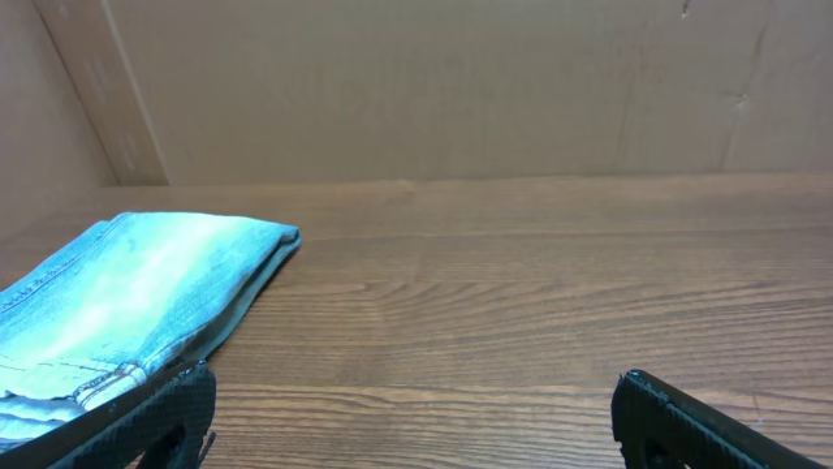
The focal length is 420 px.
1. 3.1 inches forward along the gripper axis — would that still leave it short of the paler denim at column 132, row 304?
Yep
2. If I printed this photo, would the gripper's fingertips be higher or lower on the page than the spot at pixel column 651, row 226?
Lower
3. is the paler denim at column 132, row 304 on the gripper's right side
Nope
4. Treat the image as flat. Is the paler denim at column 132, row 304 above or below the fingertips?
Above
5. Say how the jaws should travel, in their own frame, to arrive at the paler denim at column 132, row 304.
Left by 8.8 inches, down by 4.7 inches, forward by 7.8 inches
